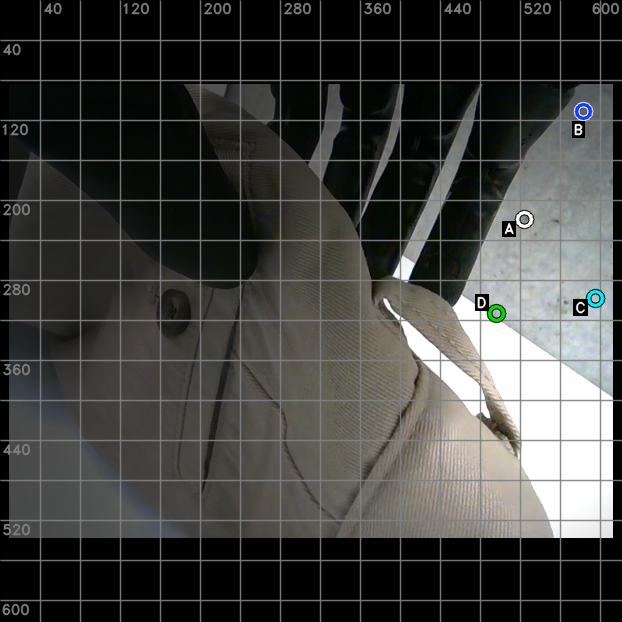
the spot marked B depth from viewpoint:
539 mm.
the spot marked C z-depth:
577 mm.
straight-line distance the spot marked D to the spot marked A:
149 mm.
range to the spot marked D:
660 mm.
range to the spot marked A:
609 mm.
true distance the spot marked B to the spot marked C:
251 mm.
